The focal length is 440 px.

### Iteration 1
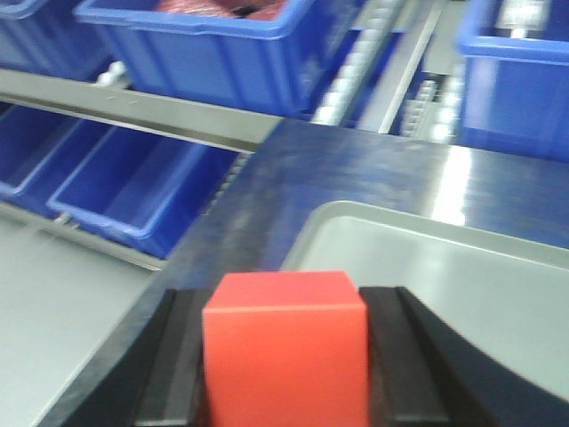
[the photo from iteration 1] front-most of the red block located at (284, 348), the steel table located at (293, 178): The red block
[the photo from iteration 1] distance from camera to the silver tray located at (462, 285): 37 centimeters

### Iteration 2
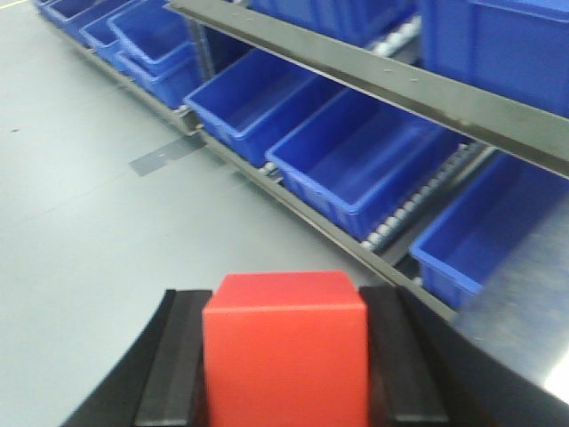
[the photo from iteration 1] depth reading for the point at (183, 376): 8 centimeters

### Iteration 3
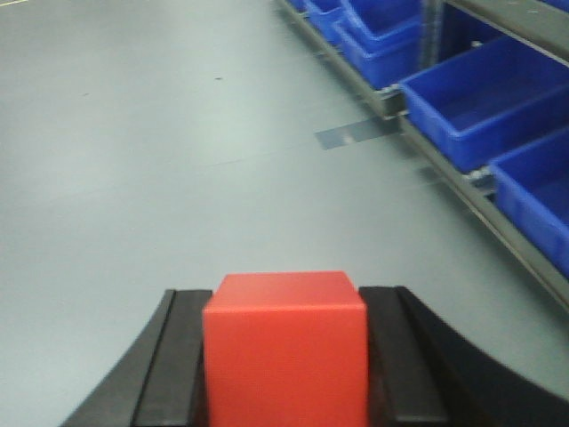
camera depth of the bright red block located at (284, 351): 10 centimeters

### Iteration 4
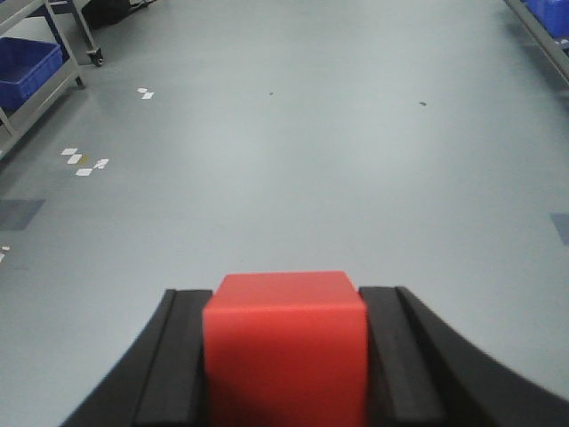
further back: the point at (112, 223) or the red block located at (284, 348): The point at (112, 223)
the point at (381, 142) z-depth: 174 centimeters
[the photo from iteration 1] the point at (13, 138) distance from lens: 145 centimeters
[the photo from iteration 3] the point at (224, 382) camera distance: 10 centimeters
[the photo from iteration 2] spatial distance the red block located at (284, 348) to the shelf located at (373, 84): 74 centimeters
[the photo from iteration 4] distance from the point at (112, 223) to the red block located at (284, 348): 166 centimeters
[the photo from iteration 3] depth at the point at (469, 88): 151 centimeters
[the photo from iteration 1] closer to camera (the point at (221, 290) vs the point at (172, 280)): The point at (221, 290)
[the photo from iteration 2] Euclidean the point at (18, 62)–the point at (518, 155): 307 centimeters
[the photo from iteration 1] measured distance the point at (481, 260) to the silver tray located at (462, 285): 3 centimeters
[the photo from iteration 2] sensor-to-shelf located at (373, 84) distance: 78 centimeters
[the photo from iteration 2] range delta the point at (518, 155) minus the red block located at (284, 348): 53 centimeters
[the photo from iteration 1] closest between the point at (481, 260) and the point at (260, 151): The point at (481, 260)
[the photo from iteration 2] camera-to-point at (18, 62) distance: 281 centimeters
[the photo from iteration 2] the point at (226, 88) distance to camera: 150 centimeters
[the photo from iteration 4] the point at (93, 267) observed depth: 148 centimeters
